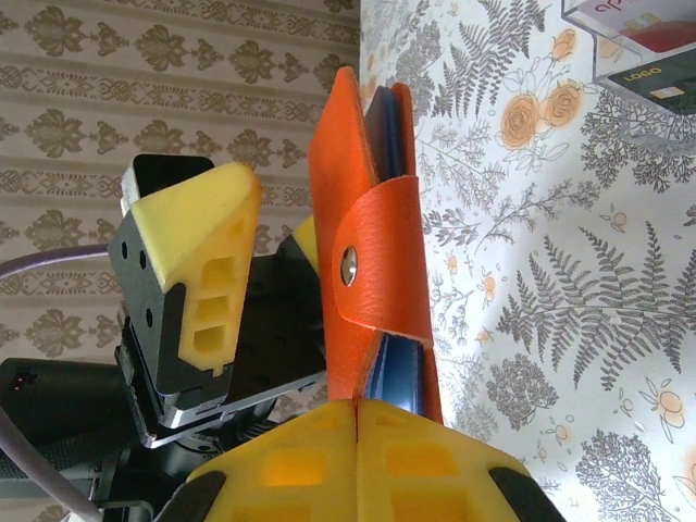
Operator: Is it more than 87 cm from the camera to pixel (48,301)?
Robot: no
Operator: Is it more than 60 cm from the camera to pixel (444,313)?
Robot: no
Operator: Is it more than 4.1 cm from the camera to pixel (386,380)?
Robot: yes
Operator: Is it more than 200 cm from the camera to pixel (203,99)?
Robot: no
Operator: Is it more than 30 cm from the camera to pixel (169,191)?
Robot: no
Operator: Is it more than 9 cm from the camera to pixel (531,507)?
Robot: no
